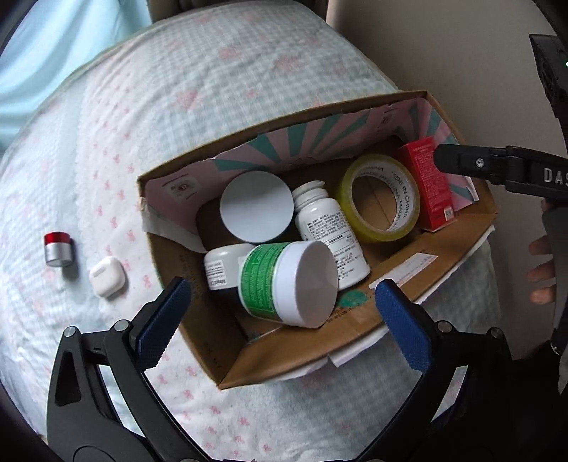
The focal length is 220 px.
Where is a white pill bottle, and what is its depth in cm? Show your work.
Position in the image: (330, 235)
Edge pixels: (302, 185), (353, 285)
Span in the image = sqrt((353 - 302)**2 + (285 - 185)**2) = 112 px
True span ~ 10.6 cm
Depth = focal length * true span / span in the image = 220 * 10.6 / 112 = 20.8 cm
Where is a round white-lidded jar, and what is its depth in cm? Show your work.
Position in the image: (257, 211)
Edge pixels: (231, 233), (283, 181)
Span in the image = sqrt((283 - 231)**2 + (233 - 181)**2) = 74 px
True span ~ 6.8 cm
Depth = focal length * true span / span in the image = 220 * 6.8 / 74 = 20.2 cm
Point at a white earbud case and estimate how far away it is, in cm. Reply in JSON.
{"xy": [107, 277], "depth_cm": 20.1}
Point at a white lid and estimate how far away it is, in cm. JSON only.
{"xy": [288, 284], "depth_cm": 13.9}
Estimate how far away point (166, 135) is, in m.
0.25
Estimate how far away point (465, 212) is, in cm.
19.7
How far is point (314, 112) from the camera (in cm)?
16.6
